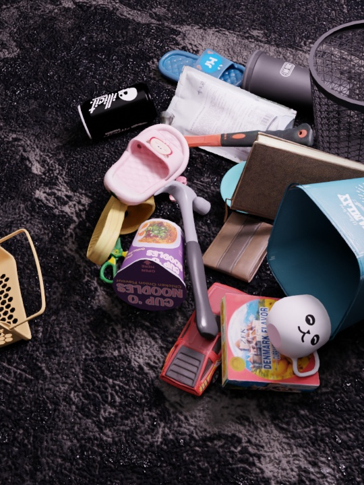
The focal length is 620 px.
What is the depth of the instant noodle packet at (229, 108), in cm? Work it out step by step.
Opposite edges: (180, 78), (292, 125)
Real size across the line of sight ≈ 24.3 cm
Apparent size = √((292 − 180)² + (125 − 78)²) = 121 px
Depth = focal length × real size ÷ apparent size = 620 × 24.3 ÷ 121 = 124.5 cm
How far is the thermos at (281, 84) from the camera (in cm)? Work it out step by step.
Opposite edges: (245, 68), (312, 94)
Real size across the line of sight ≈ 14.4 cm
Apparent size = √((312 − 245)² + (94 − 68)²) = 72 px
Depth = focal length × real size ÷ apparent size = 620 × 14.4 ÷ 72 = 124.0 cm
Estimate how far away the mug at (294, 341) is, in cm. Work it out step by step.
Opposite edges: (300, 294), (300, 377)
Real size across the line of sight ≈ 12.1 cm
Apparent size = 377 − 294 = 83 px
Depth = focal length × real size ÷ apparent size = 620 × 12.1 ÷ 83 = 90.4 cm
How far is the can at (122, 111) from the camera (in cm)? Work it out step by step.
Opposite edges: (82, 123), (152, 100)
Real size across the line of sight ≈ 15.0 cm
Apparent size = √((152 − 82)² + (123 − 100)²) = 74 px
Depth = focal length × real size ÷ apparent size = 620 × 15.0 ÷ 74 = 125.7 cm
